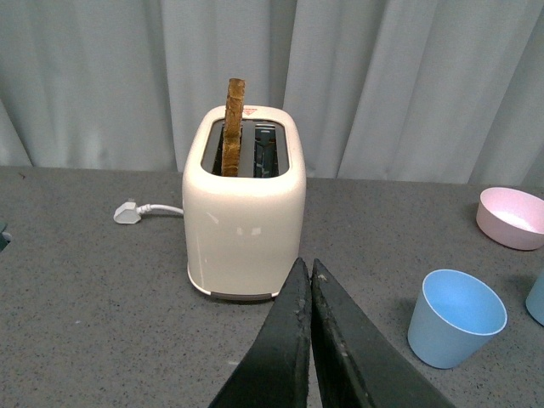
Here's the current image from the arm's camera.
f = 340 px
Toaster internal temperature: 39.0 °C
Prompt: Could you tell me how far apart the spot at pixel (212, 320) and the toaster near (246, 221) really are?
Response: 13.4 cm

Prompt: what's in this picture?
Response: A cream-white toaster with a brown slice sticking out sits on a grey speckled surface in front of a grey curtain, with blue cups and a pink bowl to the right and dark gripper fingers at the bottom.

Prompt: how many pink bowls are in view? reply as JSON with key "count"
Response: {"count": 1}

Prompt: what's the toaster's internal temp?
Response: 39.0 °C

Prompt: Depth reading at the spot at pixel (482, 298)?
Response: 34.0 cm

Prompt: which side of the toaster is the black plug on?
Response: The plug is white, not black, and it's to the left of the toaster.

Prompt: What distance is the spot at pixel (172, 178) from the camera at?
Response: 62.2 cm

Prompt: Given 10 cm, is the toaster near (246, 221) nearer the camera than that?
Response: no

